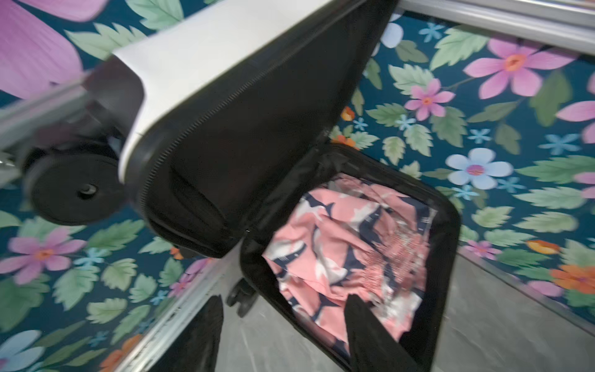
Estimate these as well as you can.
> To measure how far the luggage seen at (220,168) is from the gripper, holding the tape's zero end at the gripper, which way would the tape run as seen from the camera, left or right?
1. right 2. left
2.
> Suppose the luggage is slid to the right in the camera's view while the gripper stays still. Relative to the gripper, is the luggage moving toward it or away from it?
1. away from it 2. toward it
2.
